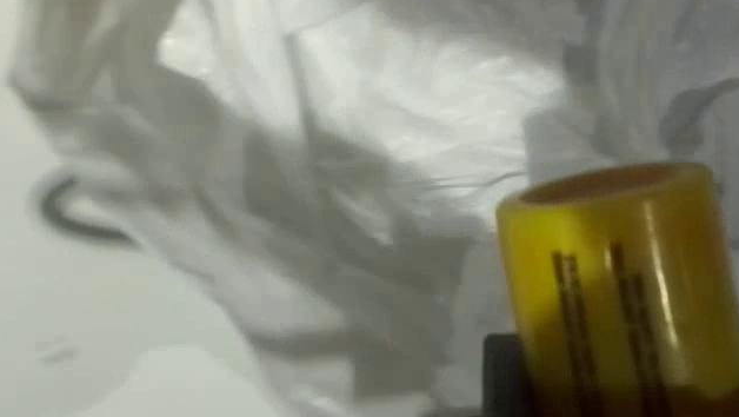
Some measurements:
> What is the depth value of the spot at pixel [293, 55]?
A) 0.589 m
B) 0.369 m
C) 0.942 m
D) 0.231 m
D
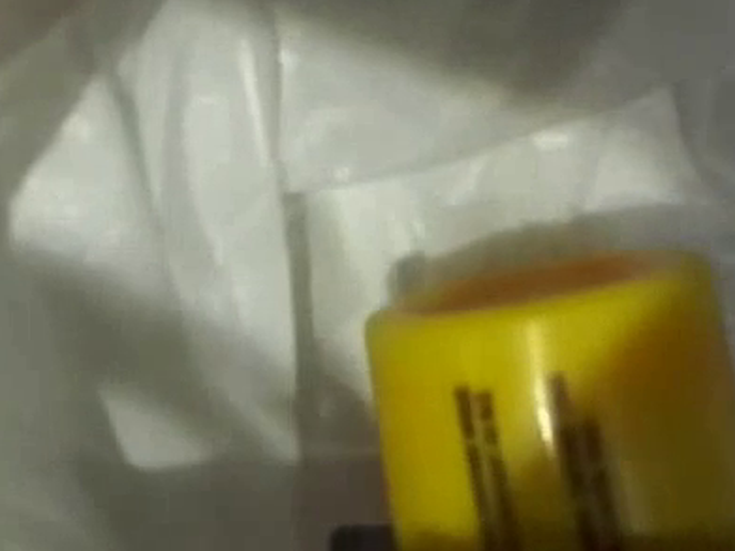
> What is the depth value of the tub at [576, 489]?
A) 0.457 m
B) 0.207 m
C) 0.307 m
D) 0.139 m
D
